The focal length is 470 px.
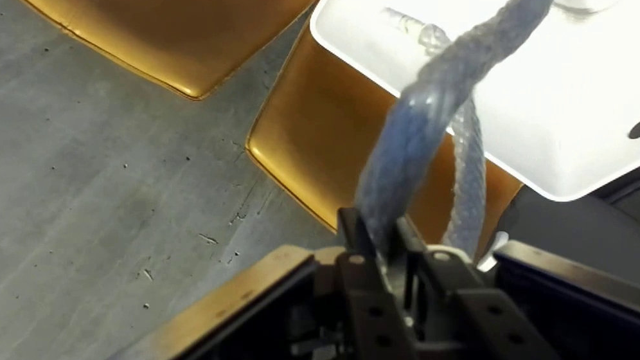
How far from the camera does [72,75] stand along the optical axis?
0.618 meters

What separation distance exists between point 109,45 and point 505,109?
512 mm

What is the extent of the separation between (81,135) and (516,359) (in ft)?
1.989

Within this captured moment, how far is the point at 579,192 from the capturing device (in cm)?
57.3

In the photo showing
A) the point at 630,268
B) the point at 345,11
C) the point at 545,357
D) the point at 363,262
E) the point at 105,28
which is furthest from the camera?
the point at 630,268

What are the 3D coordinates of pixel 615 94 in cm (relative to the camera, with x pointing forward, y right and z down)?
(62.4, 37.4, -10.8)

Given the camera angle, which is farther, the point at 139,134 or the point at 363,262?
the point at 139,134

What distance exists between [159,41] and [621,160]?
54.7 centimetres

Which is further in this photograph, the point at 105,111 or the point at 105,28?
the point at 105,111

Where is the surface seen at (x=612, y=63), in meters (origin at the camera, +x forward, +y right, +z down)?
(0.616, 0.364, -0.146)

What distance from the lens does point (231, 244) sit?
2.027ft

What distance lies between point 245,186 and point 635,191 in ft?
4.420

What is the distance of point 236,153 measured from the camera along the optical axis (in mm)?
703

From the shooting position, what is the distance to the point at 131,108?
25.29 inches

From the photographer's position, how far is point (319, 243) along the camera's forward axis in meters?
0.698

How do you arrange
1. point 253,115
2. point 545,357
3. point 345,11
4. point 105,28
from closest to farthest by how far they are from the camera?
point 545,357
point 105,28
point 345,11
point 253,115

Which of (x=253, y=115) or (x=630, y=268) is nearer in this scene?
(x=253, y=115)

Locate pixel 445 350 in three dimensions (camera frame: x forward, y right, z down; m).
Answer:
(0.095, 0.025, 0.034)

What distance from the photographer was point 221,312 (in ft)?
0.330

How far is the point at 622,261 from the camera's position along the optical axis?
122.1 cm

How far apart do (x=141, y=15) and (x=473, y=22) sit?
0.416 m

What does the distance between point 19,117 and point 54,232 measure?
155 mm

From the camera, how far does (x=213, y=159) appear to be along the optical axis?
67.4 centimetres
